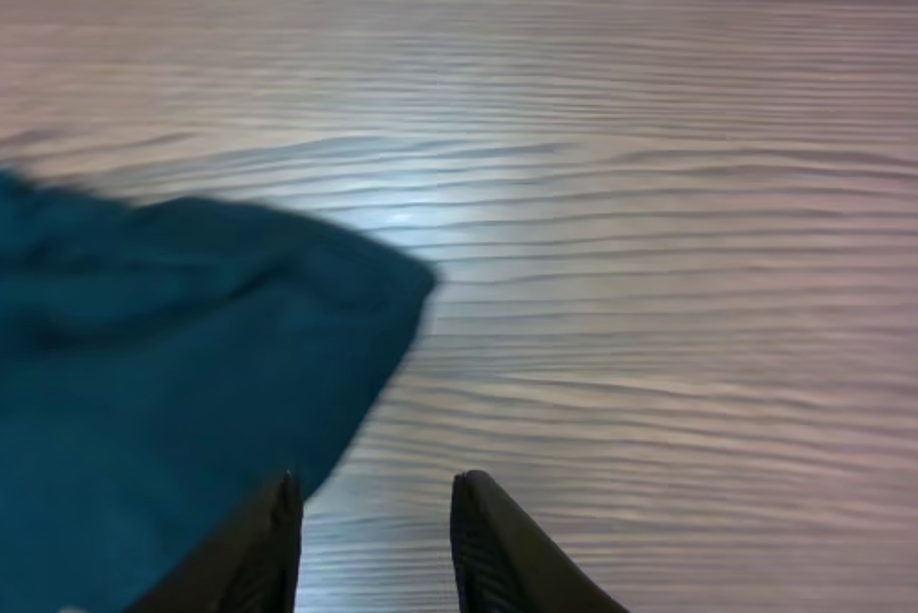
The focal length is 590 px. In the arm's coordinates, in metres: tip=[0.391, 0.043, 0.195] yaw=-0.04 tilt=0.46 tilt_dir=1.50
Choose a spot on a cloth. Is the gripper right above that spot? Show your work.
Cloth: at (132, 357)
Where the gripper would land: (370, 369)
Offset right in the picture ~ -0.116 m
Offset up in the picture ~ 0.006 m
Picture right, in the arm's axes = (cos(yaw), sin(yaw)) = (cos(-0.04), sin(-0.04)) = (0.999, -0.040)
Picture up, in the arm's axes = (-sin(yaw), cos(yaw)) = (0.040, 0.999)
Move = offset right * picture right + offset up * picture up = -0.116 * (0.999, -0.040) + 0.006 * (0.040, 0.999) = (-0.116, 0.011) m
New position = tip + move = (0.391, 0.043) + (-0.116, 0.011) = (0.275, 0.054) m
Length of the move = sqrt((-0.116)**2 + 0.011**2) = 0.117 m
Lined up (within 0.02 m)? 0.117 >= 0.02, so no
